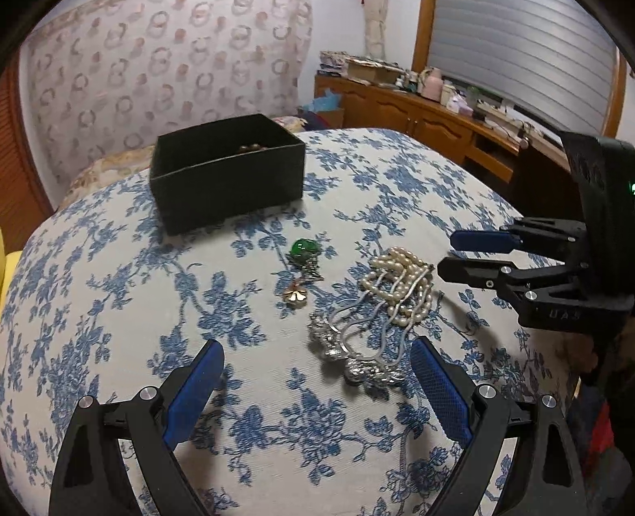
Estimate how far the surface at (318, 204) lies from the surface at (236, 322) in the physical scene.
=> Approximately 0.133 metres.
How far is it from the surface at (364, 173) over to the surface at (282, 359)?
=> Approximately 0.234 metres.
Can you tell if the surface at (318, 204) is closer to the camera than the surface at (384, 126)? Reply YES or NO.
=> YES.
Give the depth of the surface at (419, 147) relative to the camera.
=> Approximately 0.386 metres.
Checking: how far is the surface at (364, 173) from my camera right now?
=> Approximately 0.284 metres.
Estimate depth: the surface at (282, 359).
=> Approximately 0.127 metres.
